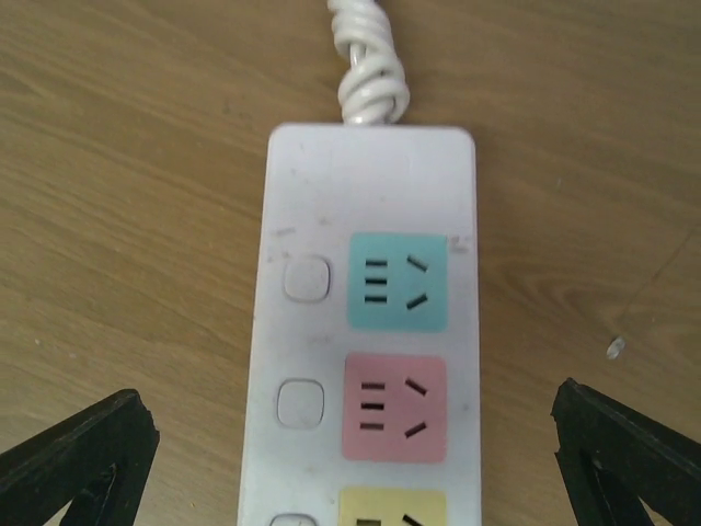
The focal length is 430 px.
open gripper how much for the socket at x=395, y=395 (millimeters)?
About 33 mm, judging by the image.
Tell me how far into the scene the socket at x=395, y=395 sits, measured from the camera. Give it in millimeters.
Close to 141 mm.
